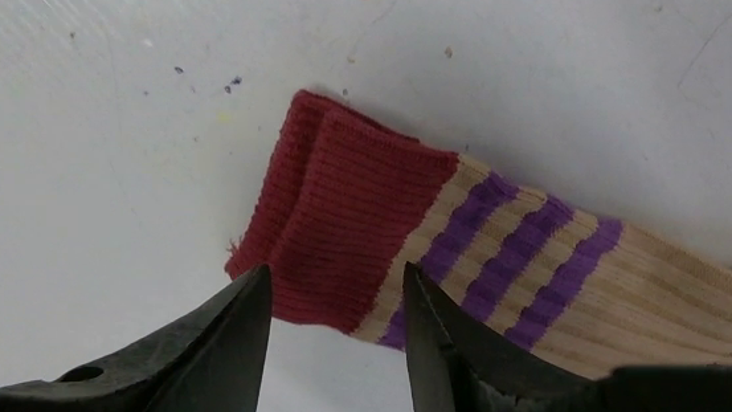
How far is the striped sock in front of your fingers, counting only the direction they point? Measure in inches. 0.4 in
Which way to the striped sock from the tool tip, left or right? right
